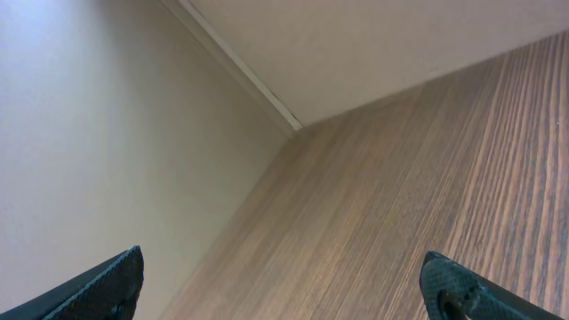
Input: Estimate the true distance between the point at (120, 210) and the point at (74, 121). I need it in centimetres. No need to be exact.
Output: 19 centimetres.
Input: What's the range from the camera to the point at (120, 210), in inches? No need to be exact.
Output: 22 inches.
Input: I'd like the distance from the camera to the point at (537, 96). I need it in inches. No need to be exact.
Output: 12 inches.
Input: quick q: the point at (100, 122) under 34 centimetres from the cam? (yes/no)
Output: No.
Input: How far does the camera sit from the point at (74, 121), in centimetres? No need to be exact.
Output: 54 centimetres.
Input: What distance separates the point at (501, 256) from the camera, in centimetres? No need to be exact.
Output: 22 centimetres.
